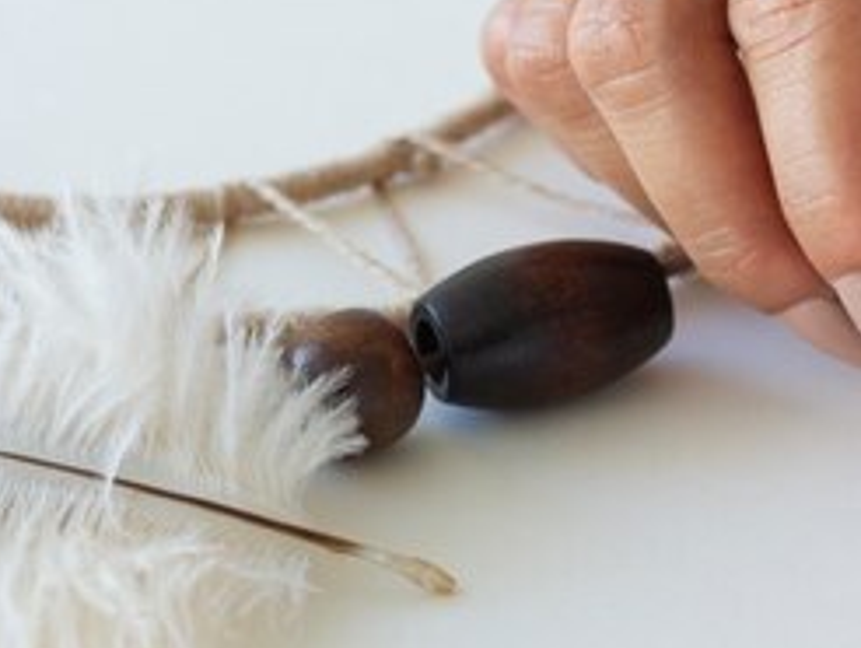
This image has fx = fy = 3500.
> Tell me the width of the wooden oval bead @ (540, 324) in the real world. Use centimeters.
1.7
> how long the wooden oval bead @ (540, 324) is? Use centimeters.
2.8
> The scattered brown bead @ (362, 369) — real length? Use centimeters.
1.7
